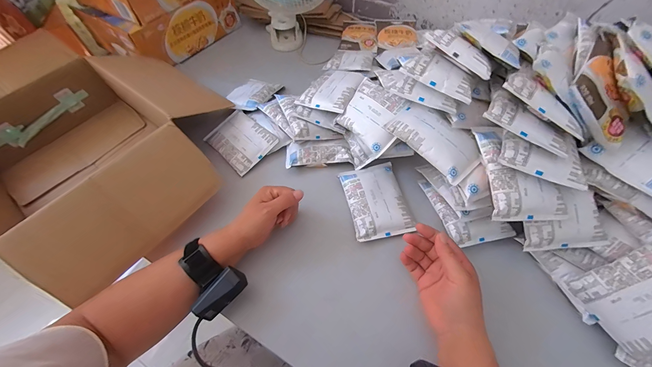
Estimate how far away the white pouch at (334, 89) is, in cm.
51.5
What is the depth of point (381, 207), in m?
0.444
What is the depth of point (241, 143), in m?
0.532
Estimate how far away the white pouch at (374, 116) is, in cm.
46.0
